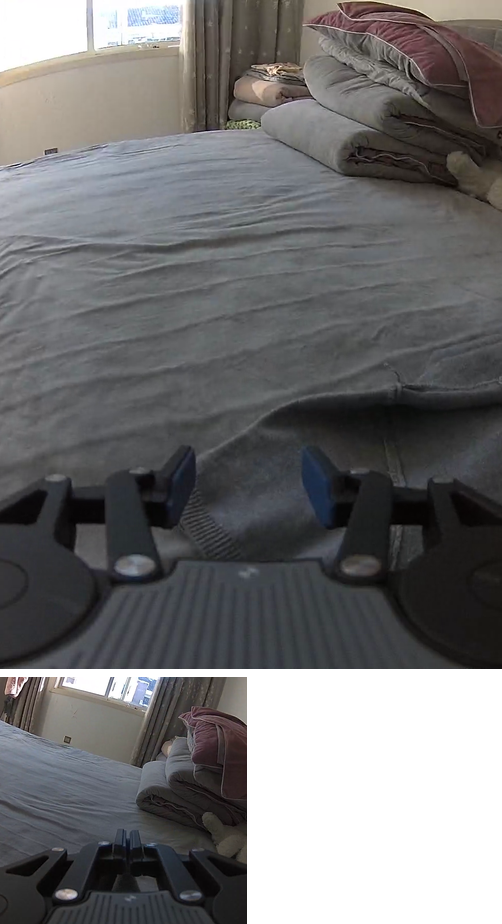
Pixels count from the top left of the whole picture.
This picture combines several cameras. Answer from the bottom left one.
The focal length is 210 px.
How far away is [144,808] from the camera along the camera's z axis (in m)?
0.88

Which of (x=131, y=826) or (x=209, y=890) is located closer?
(x=209, y=890)

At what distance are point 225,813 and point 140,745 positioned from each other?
173.1 cm

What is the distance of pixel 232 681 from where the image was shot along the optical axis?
1.92 metres

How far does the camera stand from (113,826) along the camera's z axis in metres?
0.69

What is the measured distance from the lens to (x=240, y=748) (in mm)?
624

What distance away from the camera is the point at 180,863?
79 millimetres

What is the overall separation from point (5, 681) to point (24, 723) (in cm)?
64.1

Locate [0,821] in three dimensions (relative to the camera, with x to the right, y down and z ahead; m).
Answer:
(-0.324, 0.062, 0.496)

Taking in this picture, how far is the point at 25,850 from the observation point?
1.451 feet

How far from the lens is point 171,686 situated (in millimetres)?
2152

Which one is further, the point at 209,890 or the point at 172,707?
the point at 172,707

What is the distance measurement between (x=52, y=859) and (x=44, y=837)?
0.47 meters

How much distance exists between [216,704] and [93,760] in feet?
5.97

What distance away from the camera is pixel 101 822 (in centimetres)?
68.3

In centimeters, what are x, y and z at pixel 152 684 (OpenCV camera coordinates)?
(36.7, -145.3, 237.9)

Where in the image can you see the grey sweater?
(125, 882)

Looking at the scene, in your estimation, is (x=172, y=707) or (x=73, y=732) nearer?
(x=172, y=707)
